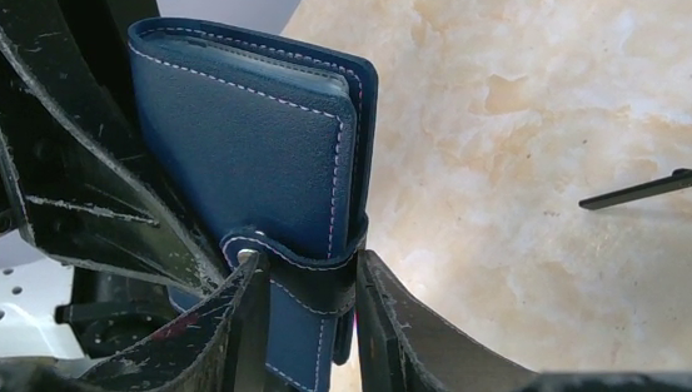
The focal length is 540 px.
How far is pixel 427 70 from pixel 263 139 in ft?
1.01

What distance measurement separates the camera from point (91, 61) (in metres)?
0.18

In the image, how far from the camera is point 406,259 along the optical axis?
37.6 centimetres

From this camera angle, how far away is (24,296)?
1.187 ft

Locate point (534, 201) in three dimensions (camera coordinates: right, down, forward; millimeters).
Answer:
(110, 3, 320)

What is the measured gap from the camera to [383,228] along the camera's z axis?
15.76 inches

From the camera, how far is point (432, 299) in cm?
35.0

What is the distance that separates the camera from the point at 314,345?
0.16 meters

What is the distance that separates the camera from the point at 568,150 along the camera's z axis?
0.31 metres

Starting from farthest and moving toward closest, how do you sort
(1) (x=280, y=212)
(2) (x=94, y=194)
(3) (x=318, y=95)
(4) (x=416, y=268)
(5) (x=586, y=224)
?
(4) (x=416, y=268) → (5) (x=586, y=224) → (2) (x=94, y=194) → (1) (x=280, y=212) → (3) (x=318, y=95)

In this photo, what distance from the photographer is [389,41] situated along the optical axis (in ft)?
1.53

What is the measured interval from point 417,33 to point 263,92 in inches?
13.43

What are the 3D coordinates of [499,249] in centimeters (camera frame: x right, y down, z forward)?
(9.1, 3.2, 32.6)

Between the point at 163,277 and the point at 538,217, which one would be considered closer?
the point at 163,277

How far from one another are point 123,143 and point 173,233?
31 mm

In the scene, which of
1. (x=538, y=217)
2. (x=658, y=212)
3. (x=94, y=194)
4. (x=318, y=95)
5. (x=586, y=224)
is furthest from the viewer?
(x=538, y=217)

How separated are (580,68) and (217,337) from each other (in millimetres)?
304

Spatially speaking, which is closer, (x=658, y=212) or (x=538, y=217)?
(x=658, y=212)

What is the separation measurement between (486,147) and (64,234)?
260 mm

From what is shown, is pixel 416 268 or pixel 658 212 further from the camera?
pixel 416 268

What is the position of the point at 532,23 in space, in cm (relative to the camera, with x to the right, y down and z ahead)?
(12.4, -11.5, 36.1)

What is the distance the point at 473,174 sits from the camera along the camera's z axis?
0.36 meters
